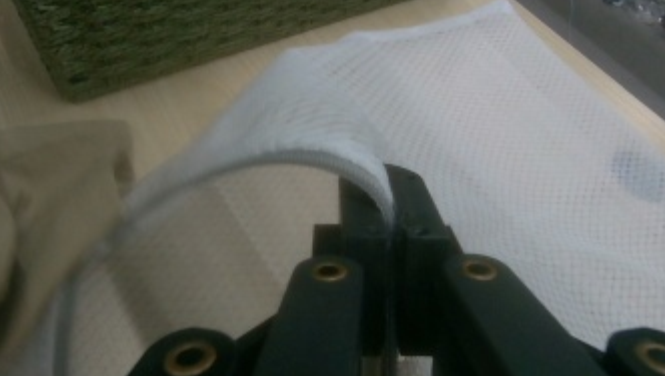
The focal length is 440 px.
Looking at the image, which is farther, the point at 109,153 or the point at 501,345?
the point at 109,153

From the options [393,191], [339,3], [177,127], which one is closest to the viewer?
[393,191]

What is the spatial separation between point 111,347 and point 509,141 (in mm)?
278

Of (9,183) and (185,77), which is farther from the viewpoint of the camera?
(185,77)

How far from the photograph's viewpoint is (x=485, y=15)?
1.269 ft

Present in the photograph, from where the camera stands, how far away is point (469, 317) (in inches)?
2.41

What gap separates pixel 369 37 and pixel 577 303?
23.9 centimetres

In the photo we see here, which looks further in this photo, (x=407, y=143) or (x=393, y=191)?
(x=407, y=143)

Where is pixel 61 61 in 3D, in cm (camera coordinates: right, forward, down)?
(-16.1, 25.5, -7.6)

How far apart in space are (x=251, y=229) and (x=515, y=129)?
208 mm

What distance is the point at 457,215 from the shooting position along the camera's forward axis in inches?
10.70

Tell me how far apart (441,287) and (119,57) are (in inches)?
10.70

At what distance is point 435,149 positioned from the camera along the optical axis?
0.297m

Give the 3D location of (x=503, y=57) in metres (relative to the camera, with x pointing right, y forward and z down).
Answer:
(0.145, 0.362, -0.111)

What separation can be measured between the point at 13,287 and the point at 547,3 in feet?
4.960

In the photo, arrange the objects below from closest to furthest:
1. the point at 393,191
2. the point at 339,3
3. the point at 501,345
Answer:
the point at 501,345 < the point at 393,191 < the point at 339,3

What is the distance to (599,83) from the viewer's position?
14.64 inches

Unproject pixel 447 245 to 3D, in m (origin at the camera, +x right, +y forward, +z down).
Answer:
(0.021, 0.079, 0.010)

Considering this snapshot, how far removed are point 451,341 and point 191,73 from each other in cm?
29.2

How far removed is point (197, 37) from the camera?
0.962 feet

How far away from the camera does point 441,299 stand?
0.235 ft

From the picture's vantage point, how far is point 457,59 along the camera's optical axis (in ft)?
1.150

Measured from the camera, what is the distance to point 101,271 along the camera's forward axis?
22.5 cm
